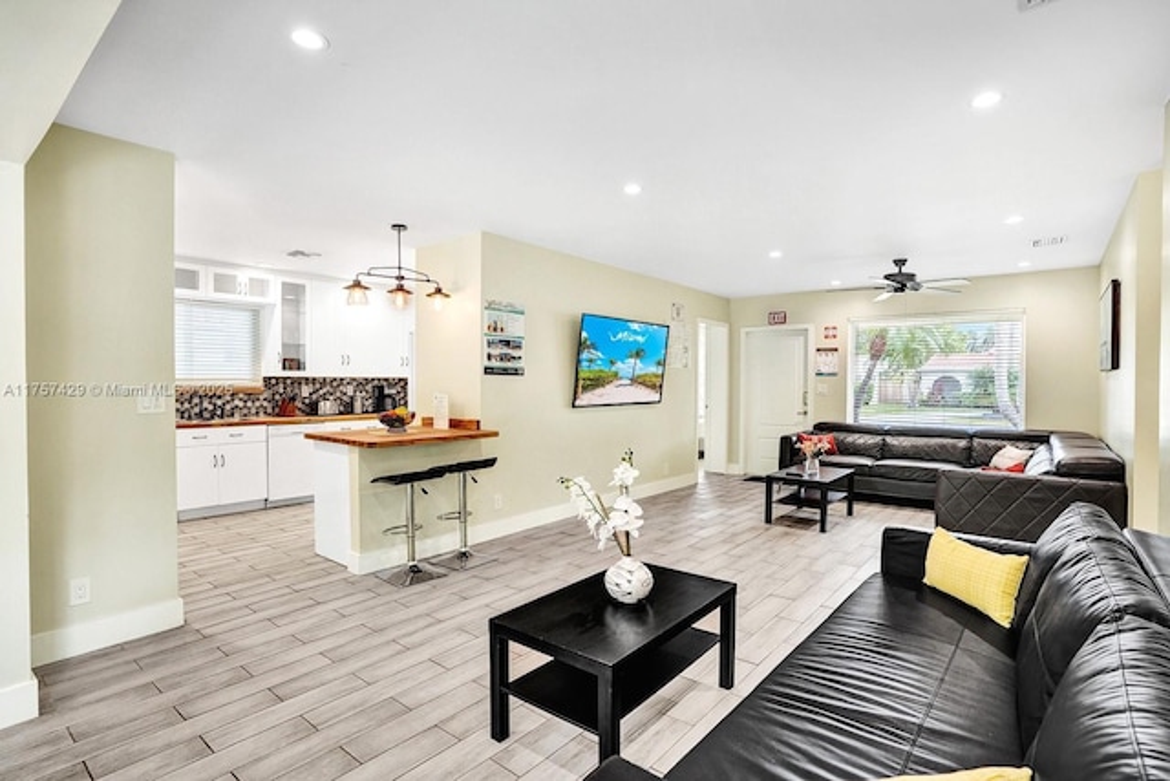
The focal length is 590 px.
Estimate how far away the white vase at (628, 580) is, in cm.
229.0
